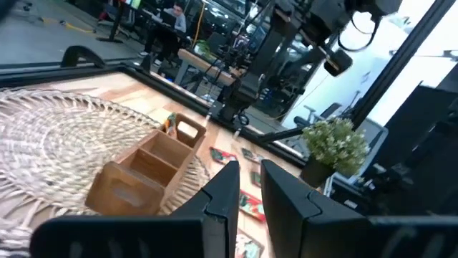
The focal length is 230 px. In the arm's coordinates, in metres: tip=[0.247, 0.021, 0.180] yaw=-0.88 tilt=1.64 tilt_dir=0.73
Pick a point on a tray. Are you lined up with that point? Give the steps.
Tray: pixel (147, 168)
Where the gripper would land if lowered vertically: below the image
Gap right in the image ≈ -0.068 m
Gap up in the image ≈ 0.197 m
Image right, in the arm's axes = (cos(yaw), sin(yaw)) = (cos(-0.88), sin(-0.88)) = (0.637, -0.771)
Image up, in the arm's axes = (-sin(yaw), cos(yaw)) = (0.771, 0.637)
Move = gap right × image right + gap up × image up = -0.068 × (0.637, -0.771) + 0.197 × (0.771, 0.637) = (0.109, 0.178) m
Goal = tip + move = (0.247, 0.021) + (0.109, 0.178) = (0.356, 0.199) m
Length of the move = √(0.109² + 0.178²) = 0.209 m
Lined up (within 0.02 m)? 0.209 ≥ 0.02, so no
